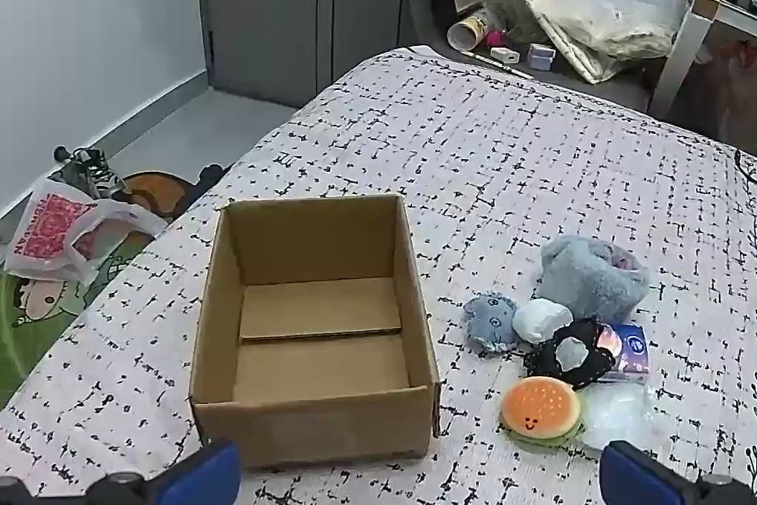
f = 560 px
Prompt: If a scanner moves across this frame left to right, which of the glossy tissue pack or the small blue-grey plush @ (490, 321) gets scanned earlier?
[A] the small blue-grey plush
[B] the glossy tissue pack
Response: A

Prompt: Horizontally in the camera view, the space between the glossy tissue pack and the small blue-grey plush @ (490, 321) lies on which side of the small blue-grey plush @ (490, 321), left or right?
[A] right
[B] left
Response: A

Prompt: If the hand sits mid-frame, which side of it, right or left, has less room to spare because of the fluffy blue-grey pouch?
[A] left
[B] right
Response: B

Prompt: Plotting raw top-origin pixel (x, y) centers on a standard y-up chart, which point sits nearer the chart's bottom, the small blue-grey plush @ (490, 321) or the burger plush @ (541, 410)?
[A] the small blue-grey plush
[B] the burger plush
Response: A

